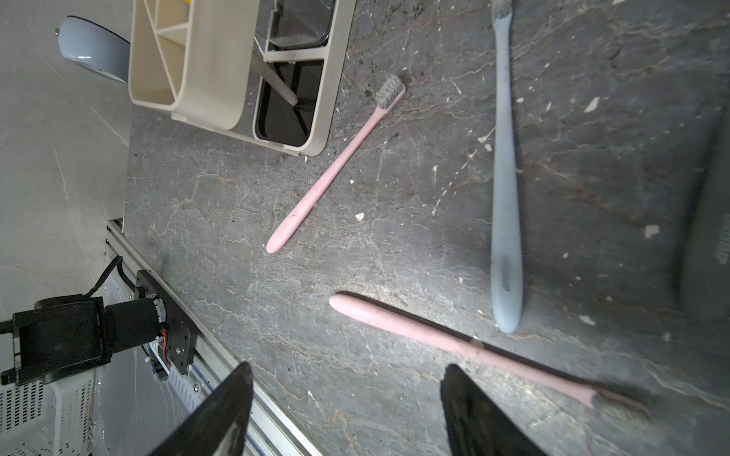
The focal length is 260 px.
Query: What direction, left or right, puts the gripper in line with the toothbrush at (391, 92)?
Result: right
Query: The toothbrush at (391, 92) — depth in inches? Roughly is fine. Digits only.
Result: 7
